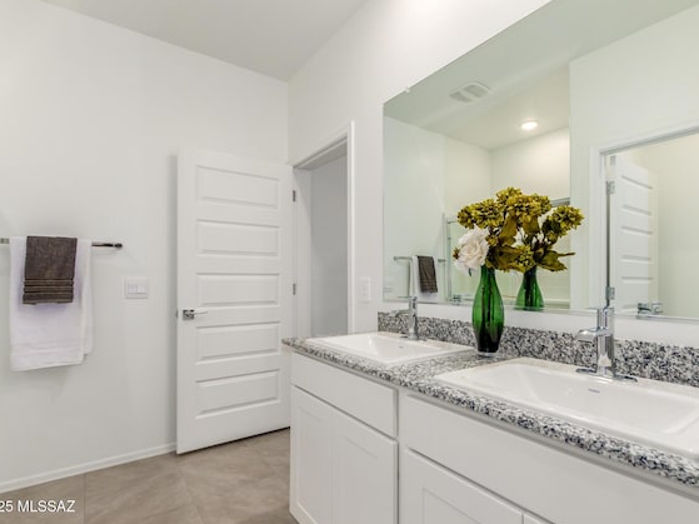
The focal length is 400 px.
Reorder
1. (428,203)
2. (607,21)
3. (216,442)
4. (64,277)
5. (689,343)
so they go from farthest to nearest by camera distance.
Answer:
(216,442)
(64,277)
(428,203)
(607,21)
(689,343)

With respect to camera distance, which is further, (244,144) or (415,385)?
(244,144)

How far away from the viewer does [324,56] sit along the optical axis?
8.72 feet

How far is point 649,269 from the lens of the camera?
3.46 feet

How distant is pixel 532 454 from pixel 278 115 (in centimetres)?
298

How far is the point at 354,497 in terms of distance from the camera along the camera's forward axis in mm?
1267

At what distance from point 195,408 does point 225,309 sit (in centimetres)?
65

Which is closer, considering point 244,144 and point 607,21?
point 607,21

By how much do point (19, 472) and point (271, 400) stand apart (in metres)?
1.39

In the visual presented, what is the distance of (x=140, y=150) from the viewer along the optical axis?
2605mm

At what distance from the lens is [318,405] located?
150 cm

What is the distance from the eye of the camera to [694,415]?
74cm

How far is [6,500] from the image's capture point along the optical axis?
6.84ft

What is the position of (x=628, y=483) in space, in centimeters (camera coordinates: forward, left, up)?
(60, -44, -35)

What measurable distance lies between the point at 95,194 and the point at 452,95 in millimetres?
2130

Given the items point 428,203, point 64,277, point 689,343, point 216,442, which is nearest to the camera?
point 689,343

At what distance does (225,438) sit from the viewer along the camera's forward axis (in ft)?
8.77

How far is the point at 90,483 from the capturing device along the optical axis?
223 cm

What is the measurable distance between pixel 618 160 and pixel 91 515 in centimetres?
261

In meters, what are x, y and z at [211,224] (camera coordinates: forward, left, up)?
(2.68, 0.91, 0.25)

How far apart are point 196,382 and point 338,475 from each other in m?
1.56

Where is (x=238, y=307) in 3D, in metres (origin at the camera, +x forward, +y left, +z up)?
(2.77, 0.76, -0.31)

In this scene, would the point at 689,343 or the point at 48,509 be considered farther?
the point at 48,509
